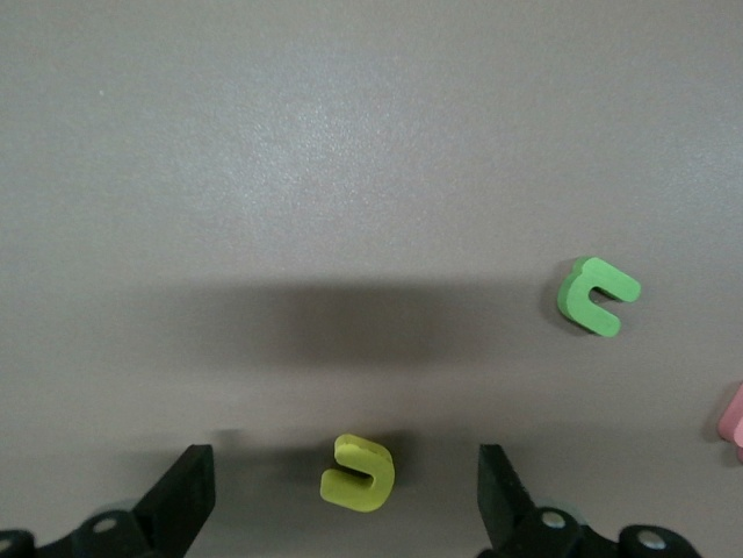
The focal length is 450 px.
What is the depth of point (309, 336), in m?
0.16
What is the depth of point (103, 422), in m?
0.16
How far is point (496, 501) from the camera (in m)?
0.12
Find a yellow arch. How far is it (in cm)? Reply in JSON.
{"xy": [356, 472], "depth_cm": 16.6}
